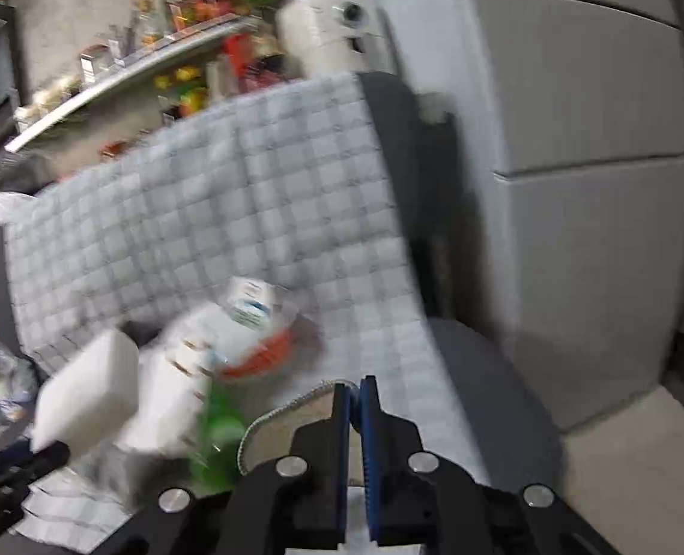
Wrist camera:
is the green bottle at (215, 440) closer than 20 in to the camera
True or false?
true

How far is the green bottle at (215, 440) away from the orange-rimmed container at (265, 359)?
6.2 in

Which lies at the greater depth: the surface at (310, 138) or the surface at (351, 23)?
the surface at (351, 23)

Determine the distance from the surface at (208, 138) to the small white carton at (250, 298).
9.3 in

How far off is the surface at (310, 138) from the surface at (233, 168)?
4.4 in

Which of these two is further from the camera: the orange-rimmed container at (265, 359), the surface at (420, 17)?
the surface at (420, 17)

